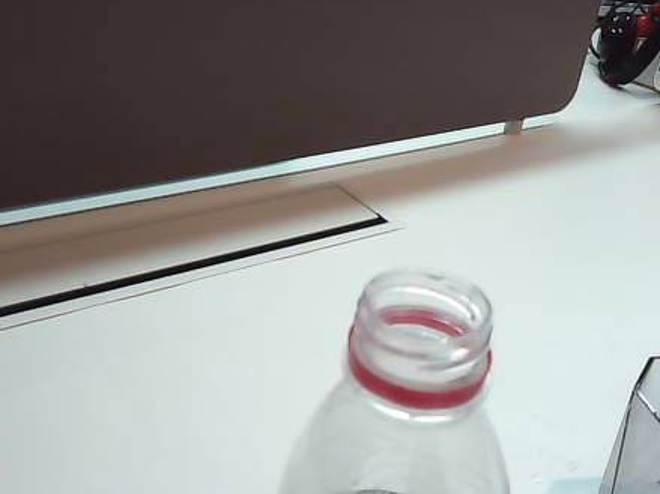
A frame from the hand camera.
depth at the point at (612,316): 55.4 cm
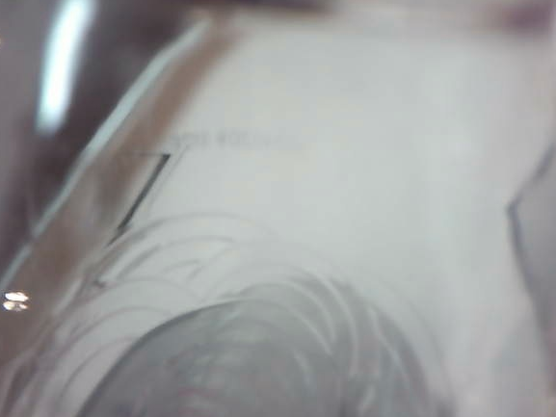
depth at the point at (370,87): 30.9 cm
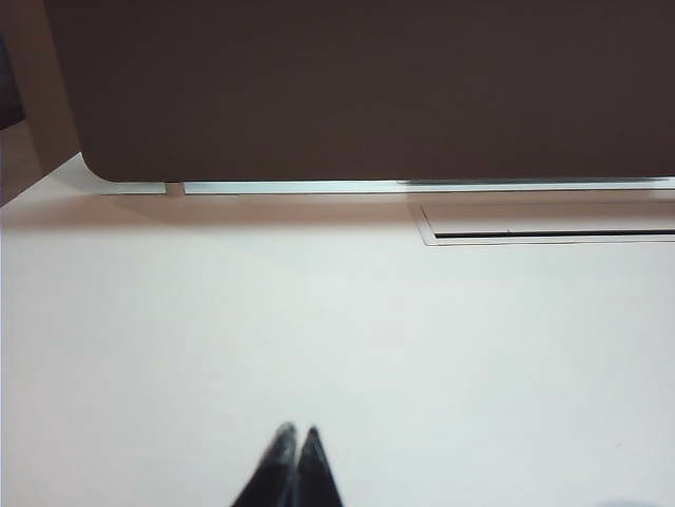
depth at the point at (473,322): 38.9 cm
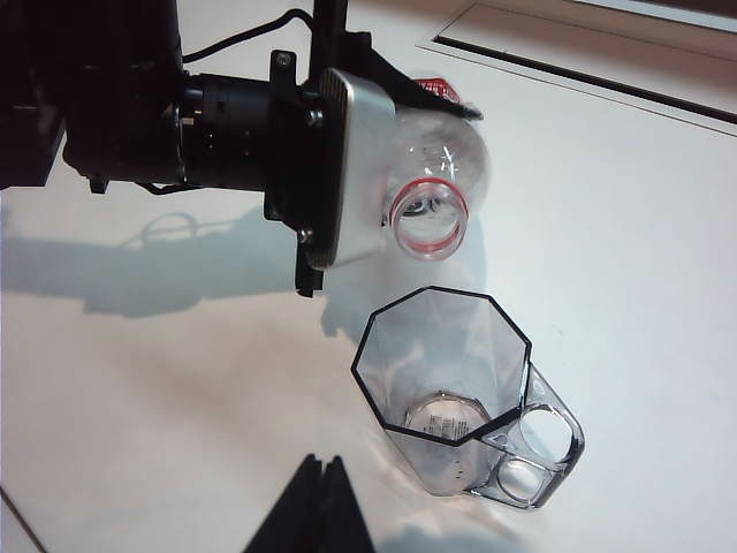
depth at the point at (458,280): 38.4 cm
